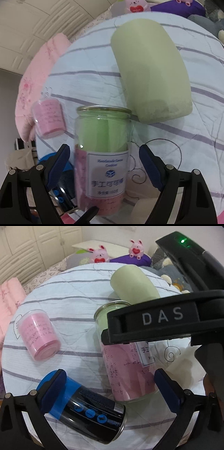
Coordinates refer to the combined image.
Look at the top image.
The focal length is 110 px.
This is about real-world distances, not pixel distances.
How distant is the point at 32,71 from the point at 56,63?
93.8cm

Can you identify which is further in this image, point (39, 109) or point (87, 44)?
point (87, 44)

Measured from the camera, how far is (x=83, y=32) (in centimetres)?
99.1

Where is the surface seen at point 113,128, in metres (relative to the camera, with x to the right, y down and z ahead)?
(0.002, 0.015, 0.097)

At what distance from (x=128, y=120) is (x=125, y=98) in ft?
0.16

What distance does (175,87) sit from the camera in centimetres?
7.2

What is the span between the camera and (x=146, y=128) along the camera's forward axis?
130mm

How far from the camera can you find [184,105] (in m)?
0.07

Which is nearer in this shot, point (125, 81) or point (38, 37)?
point (125, 81)

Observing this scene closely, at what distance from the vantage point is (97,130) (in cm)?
9.5

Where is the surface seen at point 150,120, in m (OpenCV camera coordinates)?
(0.034, 0.007, 0.088)

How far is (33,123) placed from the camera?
73.2 centimetres

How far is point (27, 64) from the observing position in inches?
51.07

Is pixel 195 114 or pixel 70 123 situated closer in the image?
pixel 195 114

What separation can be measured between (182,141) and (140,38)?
121mm

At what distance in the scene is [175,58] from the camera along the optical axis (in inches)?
2.87

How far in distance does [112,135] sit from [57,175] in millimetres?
62
